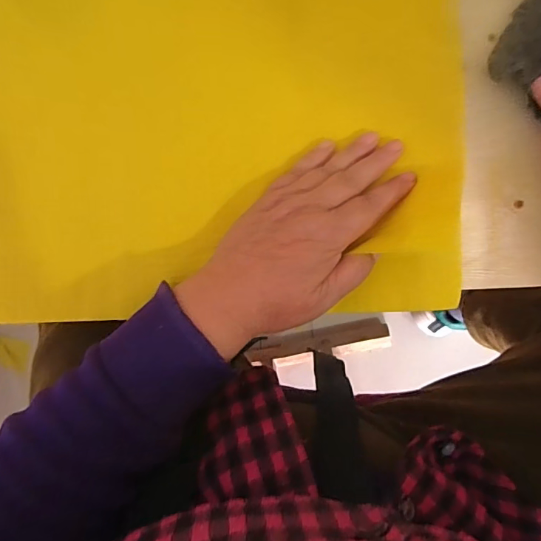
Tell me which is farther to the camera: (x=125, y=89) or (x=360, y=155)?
(x=125, y=89)

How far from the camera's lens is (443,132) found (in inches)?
10.39

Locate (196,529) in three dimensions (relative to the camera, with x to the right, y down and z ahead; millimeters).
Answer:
(-31, 112, 203)

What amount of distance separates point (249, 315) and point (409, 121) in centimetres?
17.0

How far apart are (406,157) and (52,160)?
0.256m

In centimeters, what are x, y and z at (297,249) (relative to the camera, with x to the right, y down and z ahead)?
(1.7, -1.5, 24.4)

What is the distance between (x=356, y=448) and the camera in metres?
0.308

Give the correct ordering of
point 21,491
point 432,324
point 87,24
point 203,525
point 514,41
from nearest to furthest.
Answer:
point 203,525 < point 21,491 < point 514,41 < point 87,24 < point 432,324

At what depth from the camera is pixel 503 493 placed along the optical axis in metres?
0.302

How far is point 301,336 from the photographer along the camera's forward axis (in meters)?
0.743

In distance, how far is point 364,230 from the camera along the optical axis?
0.847ft

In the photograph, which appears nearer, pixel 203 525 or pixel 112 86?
pixel 203 525

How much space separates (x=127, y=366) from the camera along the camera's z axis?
251 mm

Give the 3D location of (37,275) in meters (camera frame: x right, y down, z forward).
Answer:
(-0.166, -0.001, 0.313)

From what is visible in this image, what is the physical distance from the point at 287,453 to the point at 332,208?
0.152 meters

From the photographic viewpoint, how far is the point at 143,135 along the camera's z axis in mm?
299

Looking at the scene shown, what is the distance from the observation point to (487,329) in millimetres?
514

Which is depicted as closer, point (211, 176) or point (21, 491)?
point (21, 491)

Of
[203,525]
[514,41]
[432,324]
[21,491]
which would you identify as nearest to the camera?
[203,525]

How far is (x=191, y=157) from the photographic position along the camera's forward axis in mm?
294

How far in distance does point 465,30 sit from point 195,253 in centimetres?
26.3

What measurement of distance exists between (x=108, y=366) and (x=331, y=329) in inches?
20.75

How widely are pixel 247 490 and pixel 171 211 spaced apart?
183 millimetres
